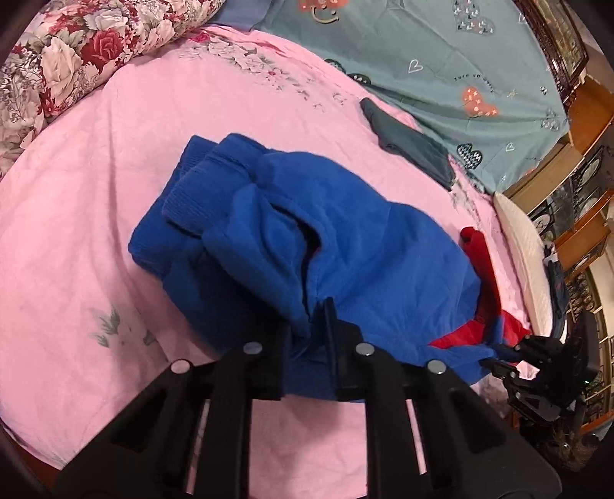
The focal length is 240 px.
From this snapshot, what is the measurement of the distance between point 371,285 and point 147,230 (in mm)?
139

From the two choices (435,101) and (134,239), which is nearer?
(134,239)

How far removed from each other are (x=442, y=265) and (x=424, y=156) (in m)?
0.38

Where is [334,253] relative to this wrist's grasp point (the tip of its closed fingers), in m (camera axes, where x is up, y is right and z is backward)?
(0.029, 0.017, -0.010)

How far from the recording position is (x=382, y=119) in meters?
0.42

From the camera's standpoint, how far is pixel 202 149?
144 mm

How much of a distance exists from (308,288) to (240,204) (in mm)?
54

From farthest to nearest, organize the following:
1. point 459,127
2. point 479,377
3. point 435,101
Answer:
1. point 459,127
2. point 435,101
3. point 479,377

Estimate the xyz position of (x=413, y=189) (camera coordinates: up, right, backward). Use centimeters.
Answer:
(9.2, 18.1, -36.7)

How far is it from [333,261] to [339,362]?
2.94 inches

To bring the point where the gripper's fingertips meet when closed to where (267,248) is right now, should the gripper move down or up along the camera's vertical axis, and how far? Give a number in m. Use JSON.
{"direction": "up", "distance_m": 0.033}

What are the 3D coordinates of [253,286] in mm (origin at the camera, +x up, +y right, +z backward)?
(-18, -23, -99)

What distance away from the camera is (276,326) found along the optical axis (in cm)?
9.0

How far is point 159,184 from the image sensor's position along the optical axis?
0.479ft

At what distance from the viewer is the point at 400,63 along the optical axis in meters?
0.47

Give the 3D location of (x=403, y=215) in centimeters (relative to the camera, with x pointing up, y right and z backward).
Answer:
(2.6, 8.6, -19.7)

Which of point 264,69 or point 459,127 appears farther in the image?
point 459,127

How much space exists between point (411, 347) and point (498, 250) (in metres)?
0.80

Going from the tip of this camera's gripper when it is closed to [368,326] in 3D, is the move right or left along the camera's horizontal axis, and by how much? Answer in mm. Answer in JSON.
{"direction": "right", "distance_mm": 38}

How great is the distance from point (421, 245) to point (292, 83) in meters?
0.37

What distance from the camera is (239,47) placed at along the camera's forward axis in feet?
1.17

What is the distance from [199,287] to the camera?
0.10 m

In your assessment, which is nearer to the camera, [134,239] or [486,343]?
[134,239]

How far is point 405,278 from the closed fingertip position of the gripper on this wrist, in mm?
81

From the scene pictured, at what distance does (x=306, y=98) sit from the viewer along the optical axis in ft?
1.16

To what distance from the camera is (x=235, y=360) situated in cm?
6.8

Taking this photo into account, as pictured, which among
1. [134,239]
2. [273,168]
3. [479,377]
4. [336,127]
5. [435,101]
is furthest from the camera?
[435,101]
